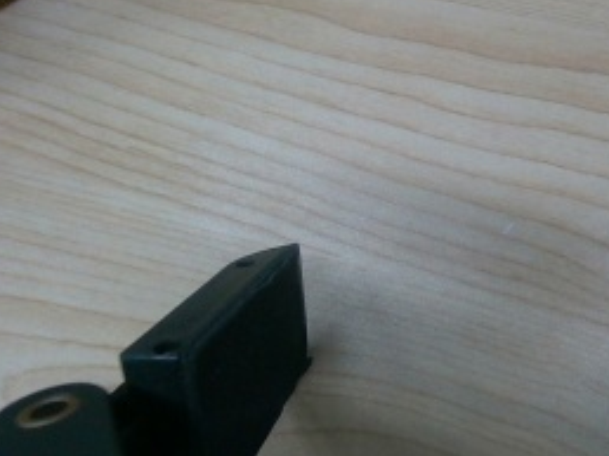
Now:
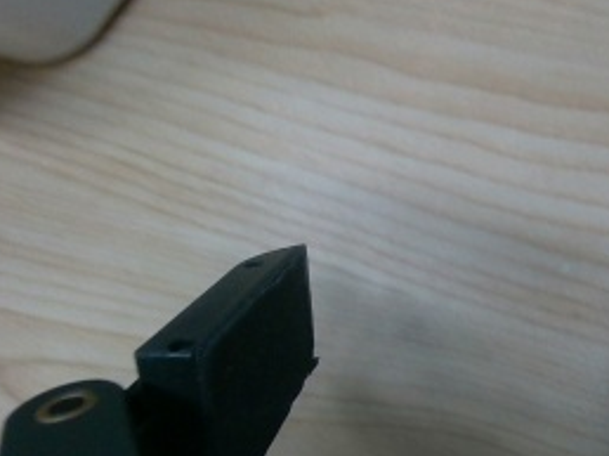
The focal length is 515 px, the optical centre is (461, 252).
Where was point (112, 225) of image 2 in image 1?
[23, 185]
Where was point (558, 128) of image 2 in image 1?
[508, 84]
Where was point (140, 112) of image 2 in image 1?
[62, 67]
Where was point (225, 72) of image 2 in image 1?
[157, 26]
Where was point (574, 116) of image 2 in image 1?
[527, 72]
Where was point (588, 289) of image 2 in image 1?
[532, 251]
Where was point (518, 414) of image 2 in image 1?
[449, 382]
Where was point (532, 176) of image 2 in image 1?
[478, 133]
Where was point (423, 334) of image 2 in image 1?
[353, 298]
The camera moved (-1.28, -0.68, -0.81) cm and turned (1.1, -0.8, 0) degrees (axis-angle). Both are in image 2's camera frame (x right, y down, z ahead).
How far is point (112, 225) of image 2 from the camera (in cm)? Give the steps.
Same point in image 1: (23, 185)
Lens distortion: small
Corrected for the turn = (23, 185) rotated by (-1.1, 0.8, 0) degrees = (36, 196)
Parallax in x = 36 - 112 = -76 px
Pixels from centre = 36 - 461 = -425 px
Depth = (focal length * move right - pixels from centre * move ahead) / parallax = (515 * (-1.28) - (-425) * (-0.81)) / (-76) = (-659.2 - 344.25) / (-76) = -1003.45 / (-76) = 13.2 cm
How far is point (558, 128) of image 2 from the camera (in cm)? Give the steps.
Same point in image 1: (508, 84)
Lens distortion: small
Corrected for the turn = (508, 84) rotated by (-1.1, 0.8, 0) degrees = (515, 95)
Parallax in x = 515 - 558 = -43 px
Pixels from centre = 515 - 461 = 54 px
Depth = (focal length * move right - pixels from centre * move ahead) / parallax = (515 * (-1.28) - 54 * (-0.81)) / (-43) = (-659.2 - (-43.74)) / (-43) = -615.46 / (-43) = 14.3 cm
